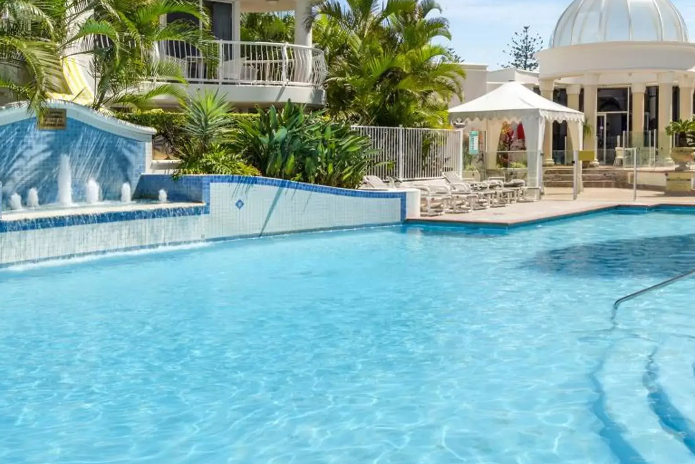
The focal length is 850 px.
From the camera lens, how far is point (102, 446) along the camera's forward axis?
554 cm

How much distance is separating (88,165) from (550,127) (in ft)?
57.7

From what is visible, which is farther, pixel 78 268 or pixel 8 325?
pixel 78 268

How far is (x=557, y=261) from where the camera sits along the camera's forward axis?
515 inches

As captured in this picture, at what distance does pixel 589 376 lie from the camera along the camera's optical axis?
22.3ft

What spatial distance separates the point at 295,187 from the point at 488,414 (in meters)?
11.1

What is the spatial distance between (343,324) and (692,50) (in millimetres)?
29057

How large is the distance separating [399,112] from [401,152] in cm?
132

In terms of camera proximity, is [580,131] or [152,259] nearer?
[152,259]

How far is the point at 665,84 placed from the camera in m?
33.0

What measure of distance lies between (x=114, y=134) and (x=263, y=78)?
5937mm

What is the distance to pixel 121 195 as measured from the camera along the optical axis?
627 inches

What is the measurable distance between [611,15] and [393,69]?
17.2 meters

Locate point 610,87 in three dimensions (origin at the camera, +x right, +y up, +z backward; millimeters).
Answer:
(12176, 6710, -38348)

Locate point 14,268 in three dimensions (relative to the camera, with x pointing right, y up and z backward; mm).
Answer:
(-4813, -516, -12586)

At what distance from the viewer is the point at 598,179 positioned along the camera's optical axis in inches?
1130

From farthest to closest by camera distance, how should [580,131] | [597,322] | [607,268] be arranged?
1. [580,131]
2. [607,268]
3. [597,322]

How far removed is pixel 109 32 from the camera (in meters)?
14.2

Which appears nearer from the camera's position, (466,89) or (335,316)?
(335,316)

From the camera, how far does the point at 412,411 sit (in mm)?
6083

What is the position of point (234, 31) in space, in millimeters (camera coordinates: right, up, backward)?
(-2935, 5248, -22058)

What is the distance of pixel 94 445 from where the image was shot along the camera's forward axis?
5.55m

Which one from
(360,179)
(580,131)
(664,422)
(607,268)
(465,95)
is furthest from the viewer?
(465,95)
